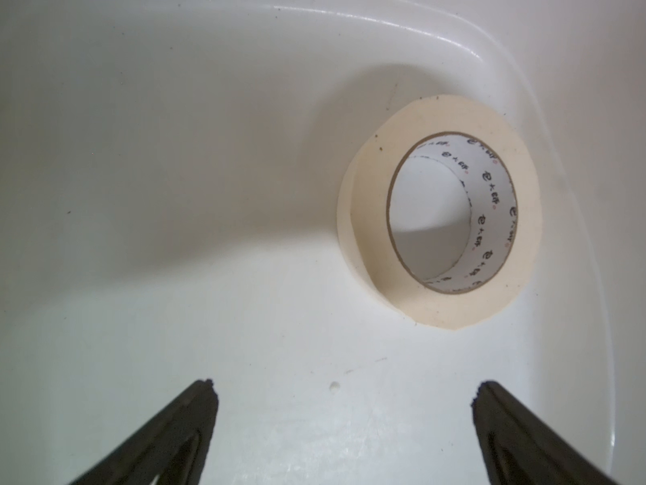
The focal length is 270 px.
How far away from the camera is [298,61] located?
158 mm

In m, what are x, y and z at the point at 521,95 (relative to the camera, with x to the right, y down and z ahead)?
(0.134, -0.093, 0.171)

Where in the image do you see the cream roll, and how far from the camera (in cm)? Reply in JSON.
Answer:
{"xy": [442, 311], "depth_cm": 13.8}

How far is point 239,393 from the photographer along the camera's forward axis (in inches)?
6.21

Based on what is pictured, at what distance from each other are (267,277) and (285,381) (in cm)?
5.9

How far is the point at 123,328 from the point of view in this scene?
0.149 metres

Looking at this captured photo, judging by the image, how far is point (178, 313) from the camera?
153 millimetres

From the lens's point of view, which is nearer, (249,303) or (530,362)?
(249,303)

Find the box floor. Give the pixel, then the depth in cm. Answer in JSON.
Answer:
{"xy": [170, 167], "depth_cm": 15.1}

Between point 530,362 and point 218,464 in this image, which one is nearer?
point 218,464

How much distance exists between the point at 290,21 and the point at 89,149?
0.123 m

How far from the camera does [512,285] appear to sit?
0.144 meters

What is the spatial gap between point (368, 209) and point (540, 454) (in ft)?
0.325

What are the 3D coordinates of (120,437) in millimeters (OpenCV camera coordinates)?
(-103, 94, 150)

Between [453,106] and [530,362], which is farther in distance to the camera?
[530,362]

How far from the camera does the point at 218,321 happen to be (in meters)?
0.155

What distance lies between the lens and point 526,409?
0.239ft

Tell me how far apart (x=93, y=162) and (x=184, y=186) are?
1.66 inches

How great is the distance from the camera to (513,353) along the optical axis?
183 millimetres
